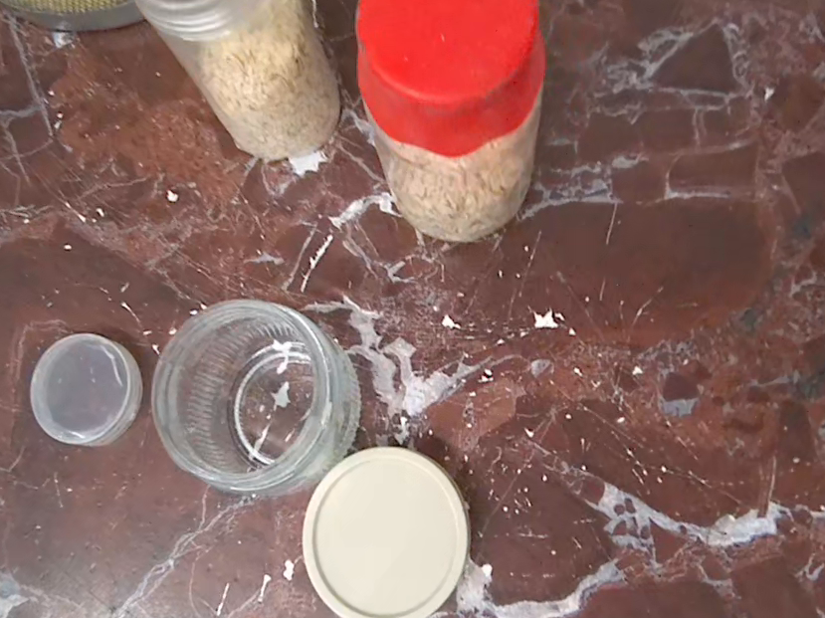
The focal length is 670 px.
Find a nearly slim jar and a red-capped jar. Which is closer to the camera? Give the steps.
Nearly slim jar: at (254, 22), depth ≈ 27.6 cm
Red-capped jar: at (446, 10), depth ≈ 23.7 cm
Depths: 23.7 < 27.6
Answer: red-capped jar
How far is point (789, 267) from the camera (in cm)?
34.3
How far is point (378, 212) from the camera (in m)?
0.37
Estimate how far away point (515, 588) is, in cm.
32.8
